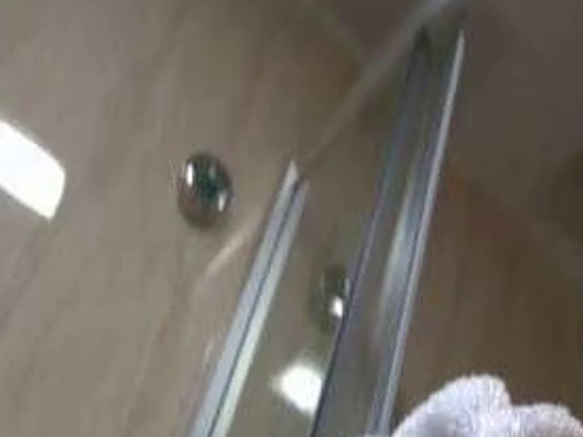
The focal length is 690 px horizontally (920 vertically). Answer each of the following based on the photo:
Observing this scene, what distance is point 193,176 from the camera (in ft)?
3.88

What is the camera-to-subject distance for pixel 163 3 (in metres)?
1.30

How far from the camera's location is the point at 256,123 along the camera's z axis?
1.31 meters

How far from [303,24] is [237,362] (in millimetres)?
623

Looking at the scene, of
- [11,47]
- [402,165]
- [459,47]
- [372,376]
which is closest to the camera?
[372,376]

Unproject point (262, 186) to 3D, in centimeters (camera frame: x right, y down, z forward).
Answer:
(-4.4, -4.1, 126.8)

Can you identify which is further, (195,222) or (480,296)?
(480,296)

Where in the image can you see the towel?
[482, 423]

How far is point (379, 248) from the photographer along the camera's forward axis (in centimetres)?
74.7

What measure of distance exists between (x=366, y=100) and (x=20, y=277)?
52.1 cm

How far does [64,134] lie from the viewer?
1.11m

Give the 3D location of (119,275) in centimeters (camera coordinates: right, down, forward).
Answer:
(-23.8, 6.3, 106.3)

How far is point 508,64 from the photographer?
1.36 meters

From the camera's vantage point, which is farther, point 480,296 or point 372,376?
point 480,296

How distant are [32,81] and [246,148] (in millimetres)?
340

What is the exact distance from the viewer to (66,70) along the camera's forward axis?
3.774 feet

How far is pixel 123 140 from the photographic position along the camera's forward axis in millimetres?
1156

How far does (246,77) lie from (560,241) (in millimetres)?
786
